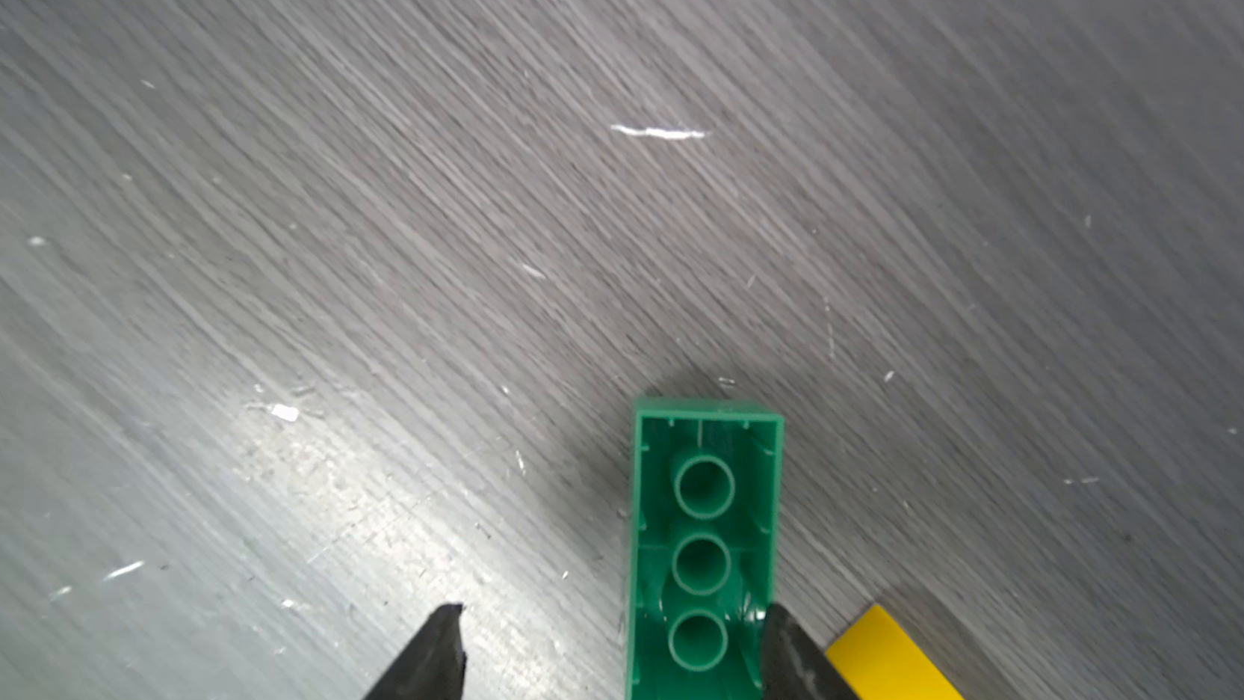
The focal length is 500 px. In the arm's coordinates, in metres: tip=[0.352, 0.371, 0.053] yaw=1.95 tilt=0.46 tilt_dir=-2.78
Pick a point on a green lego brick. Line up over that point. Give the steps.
Green lego brick: pixel (737, 447)
Spot straight below the gripper: (625, 586)
Error right in the image ≈ 0.027 m
Error up in the image ≈ 0.027 m
Image right, in the arm's axes = (cos(yaw), sin(yaw)) = (cos(1.95), sin(1.95)) = (-0.370, 0.929)
Image up, in the arm's axes = (-sin(yaw), cos(yaw)) = (-0.929, -0.370)
Move = error right × image right + error up × image up = 0.027 × (-0.370, 0.929) + 0.027 × (-0.929, -0.370) = (-0.035, 0.015) m
New position = tip + move = (0.352, 0.371) + (-0.035, 0.015) = (0.317, 0.386) m
Length of the move = √((-0.035)² + 0.015²) = 0.038 m
Lined up to begin with (within 0.02 m)? 0.038 ≥ 0.02, so no
